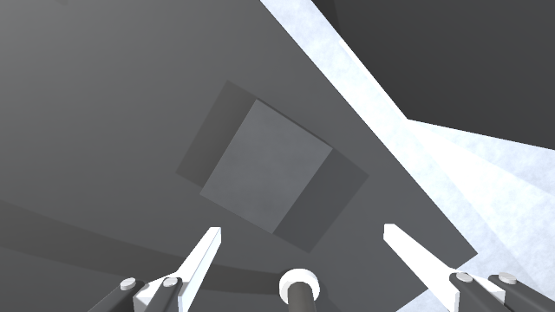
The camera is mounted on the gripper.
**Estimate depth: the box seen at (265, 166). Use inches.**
About 16 in.

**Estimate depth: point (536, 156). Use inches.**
About 52 in.

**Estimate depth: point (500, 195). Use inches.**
About 54 in.

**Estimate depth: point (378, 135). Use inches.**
About 50 in.

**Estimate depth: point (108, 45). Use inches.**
About 16 in.

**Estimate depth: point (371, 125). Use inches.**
About 49 in.

